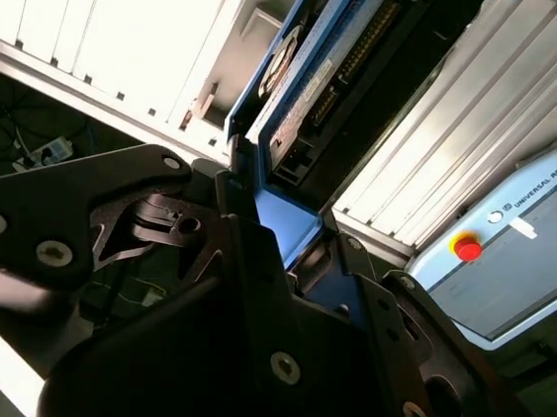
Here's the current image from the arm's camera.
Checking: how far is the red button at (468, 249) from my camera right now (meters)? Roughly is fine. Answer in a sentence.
From where the picture was taken, the red button at (468, 249) is about 0.48 m away.

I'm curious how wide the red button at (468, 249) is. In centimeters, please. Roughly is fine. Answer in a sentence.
The span of the red button at (468, 249) from edge to edge is 3 cm.

